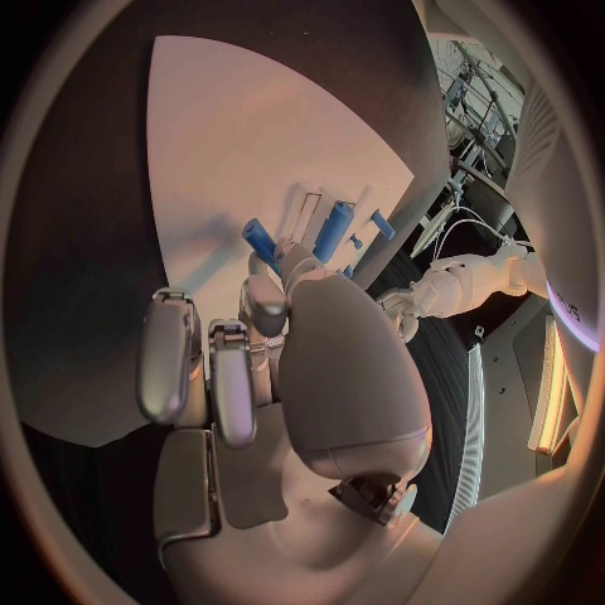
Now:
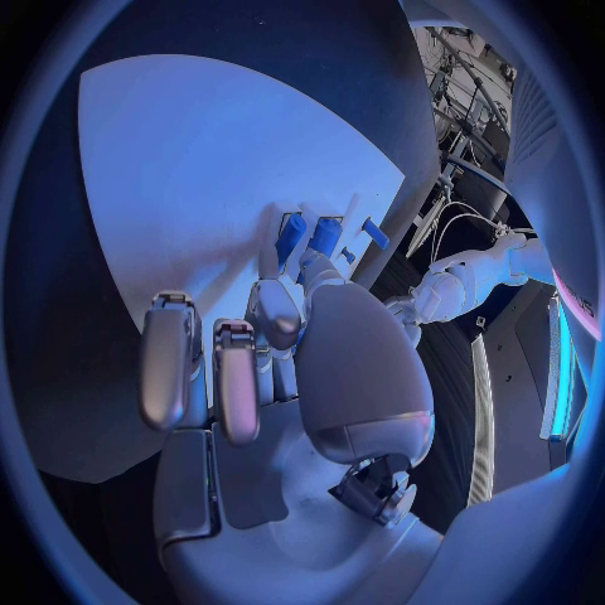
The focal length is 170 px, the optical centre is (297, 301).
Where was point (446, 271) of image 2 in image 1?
[446, 270]
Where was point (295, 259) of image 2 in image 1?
[313, 236]
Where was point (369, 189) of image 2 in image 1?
[380, 184]
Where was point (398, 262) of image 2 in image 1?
[403, 261]
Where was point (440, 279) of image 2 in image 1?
[439, 276]
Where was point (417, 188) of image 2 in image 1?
[426, 189]
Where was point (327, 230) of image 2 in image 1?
[341, 213]
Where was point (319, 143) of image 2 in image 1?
[341, 138]
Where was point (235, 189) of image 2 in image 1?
[270, 167]
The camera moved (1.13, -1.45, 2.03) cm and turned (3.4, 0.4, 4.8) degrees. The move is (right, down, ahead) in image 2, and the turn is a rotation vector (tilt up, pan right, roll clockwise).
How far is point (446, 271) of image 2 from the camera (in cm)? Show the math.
Same point in image 1: (446, 270)
Lens distortion: too large to triangulate
Depth by eye ≈ 30.1 cm
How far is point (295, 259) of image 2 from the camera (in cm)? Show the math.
Same point in image 1: (313, 236)
Lens distortion: too large to triangulate
Depth by eye ≈ 15.5 cm
